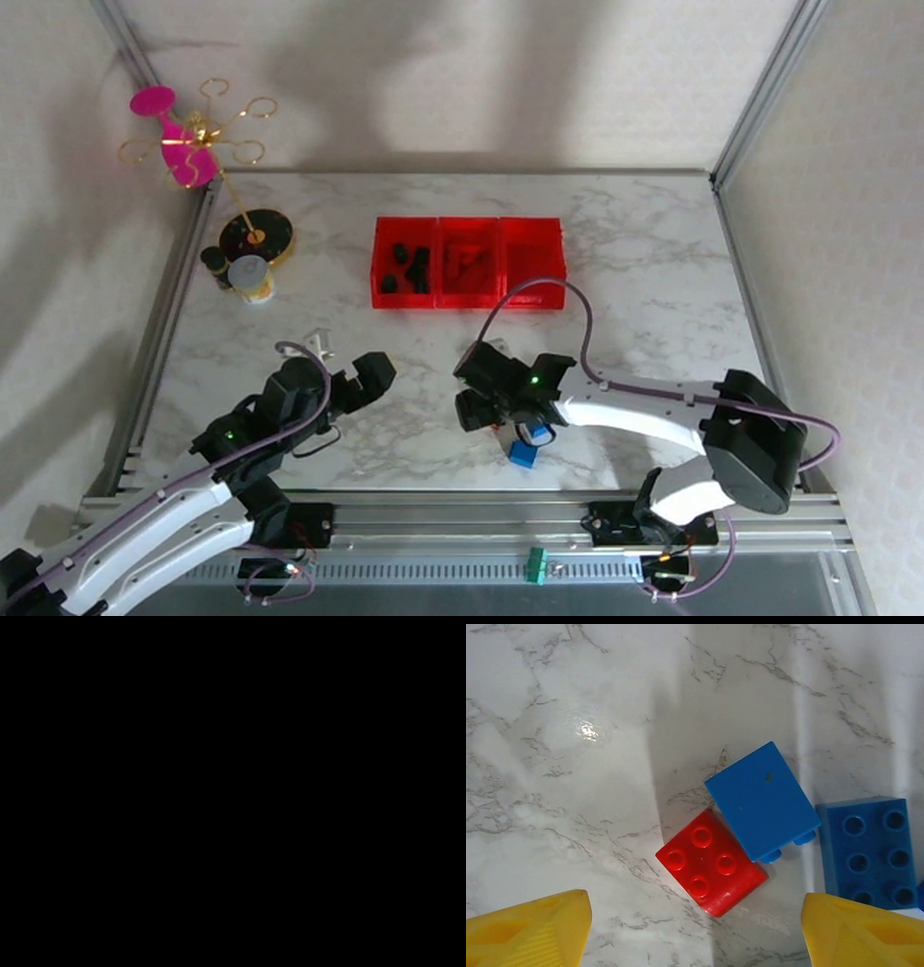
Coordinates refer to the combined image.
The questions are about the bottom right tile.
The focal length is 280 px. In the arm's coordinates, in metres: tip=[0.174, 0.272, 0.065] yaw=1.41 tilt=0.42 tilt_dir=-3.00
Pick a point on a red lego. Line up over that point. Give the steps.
Red lego: pixel (713, 863)
Spot straight below the gripper: (706, 875)
Offset right in the picture ≈ 0.003 m
Offset up in the picture ≈ 0.006 m
Picture right, in the arm's axes = (cos(yaw), sin(yaw)) = (cos(1.41), sin(1.41)) = (0.160, 0.987)
Picture up, in the arm's axes = (-sin(yaw), cos(yaw)) = (-0.987, 0.160)
Move = offset right · picture right + offset up · picture up = 0.003 · (0.160, 0.987) + 0.006 · (-0.987, 0.160) = (-0.005, 0.004) m
Target = tip + move = (0.174, 0.272) + (-0.005, 0.004) = (0.169, 0.276) m
Length of the move = √((-0.005)² + 0.004²) = 0.006 m
Lined up before moving (within 0.02 m)? 0.006 < 0.02, so yes
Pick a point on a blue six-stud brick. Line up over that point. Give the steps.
Blue six-stud brick: pixel (874, 849)
Spot straight below the gripper: (706, 875)
Offset right in the picture ≈ 0.071 m
Offset up in the picture ≈ 0.014 m
Picture right, in the arm's axes = (cos(yaw), sin(yaw)) = (cos(1.41), sin(1.41)) = (0.160, 0.987)
Picture up, in the arm's axes = (-sin(yaw), cos(yaw)) = (-0.987, 0.160)
Move = offset right · picture right + offset up · picture up = 0.071 · (0.160, 0.987) + 0.014 · (-0.987, 0.160) = (-0.002, 0.072) m
Target = tip + move = (0.174, 0.272) + (-0.002, 0.072) = (0.172, 0.344) m
Length of the move = √((-0.002)² + 0.072²) = 0.072 m
Lined up before moving (within 0.02 m)? 0.072 ≥ 0.02, so no
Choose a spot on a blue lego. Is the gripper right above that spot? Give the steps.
Blue lego: pixel (761, 799)
Spot straight below the gripper: (706, 875)
Offset right in the picture ≈ 0.023 m
Offset up in the picture ≈ 0.035 m
Picture right, in the arm's axes = (cos(yaw), sin(yaw)) = (cos(1.41), sin(1.41)) = (0.160, 0.987)
Picture up, in the arm's axes = (-sin(yaw), cos(yaw)) = (-0.987, 0.160)
Move = offset right · picture right + offset up · picture up = 0.023 · (0.160, 0.987) + 0.035 · (-0.987, 0.160) = (-0.031, 0.028) m
Target = tip + move = (0.174, 0.272) + (-0.031, 0.028) = (0.143, 0.300) m
Length of the move = √((-0.031)² + 0.028²) = 0.042 m
Lined up (within 0.02 m)? 0.042 ≥ 0.02, so no
